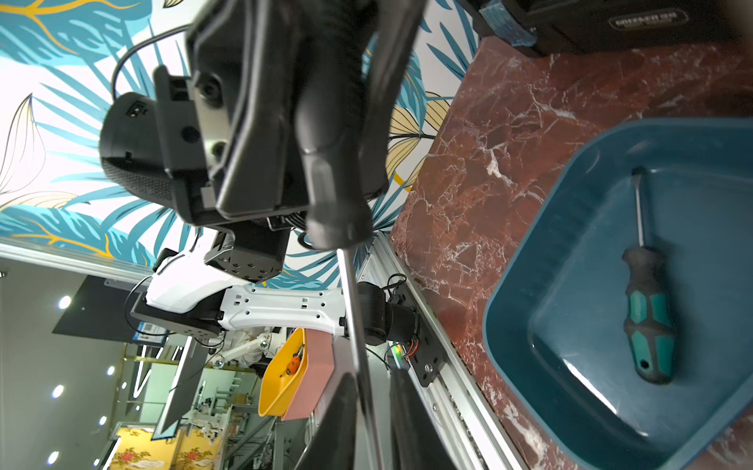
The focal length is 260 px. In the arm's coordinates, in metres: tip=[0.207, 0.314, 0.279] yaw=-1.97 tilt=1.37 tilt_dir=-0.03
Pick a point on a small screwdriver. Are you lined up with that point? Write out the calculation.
Small screwdriver: pixel (649, 328)
Where the gripper would land if it went straight down: (683, 429)
Offset right in the image ~ 0.023 m (as if seen from straight overhead; perspective puts the point's pixel left of the landing spot)
Offset up in the image ~ 0.057 m
Image right, in the arm's axes = (cos(yaw), sin(yaw)) = (cos(-1.97), sin(-1.97)) = (-0.389, -0.921)
Image up, in the arm's axes = (-sin(yaw), cos(yaw)) = (0.921, -0.389)
Move = offset right * image right + offset up * image up = 0.023 * (-0.389, -0.921) + 0.057 * (0.921, -0.389) = (0.044, -0.043) m
Target = tip + move = (0.207, 0.314) + (0.044, -0.043) = (0.251, 0.271) m
Length of the move = sqrt(0.044**2 + (-0.043)**2) = 0.062 m
Lined up (within 0.02 m)? 0.062 >= 0.02, so no
